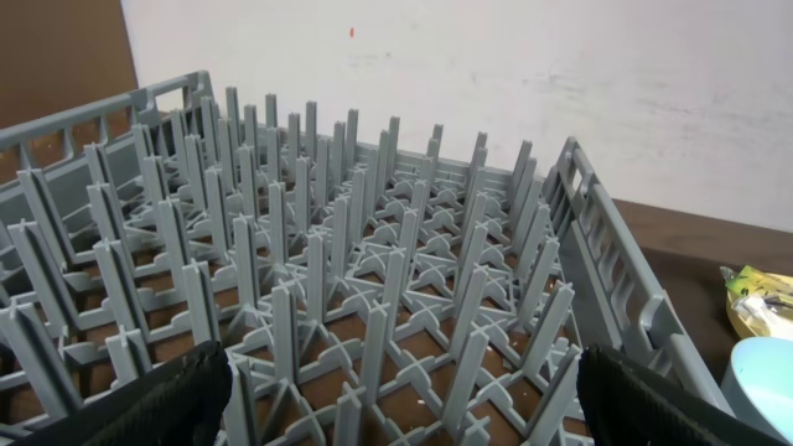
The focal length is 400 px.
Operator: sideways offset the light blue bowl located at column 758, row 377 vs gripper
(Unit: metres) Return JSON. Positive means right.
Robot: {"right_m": 0.271}
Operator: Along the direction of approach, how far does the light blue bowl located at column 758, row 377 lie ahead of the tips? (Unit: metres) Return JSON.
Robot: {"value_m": 0.149}
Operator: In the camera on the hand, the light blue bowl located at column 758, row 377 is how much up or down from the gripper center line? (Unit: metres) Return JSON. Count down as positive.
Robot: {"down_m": 0.163}
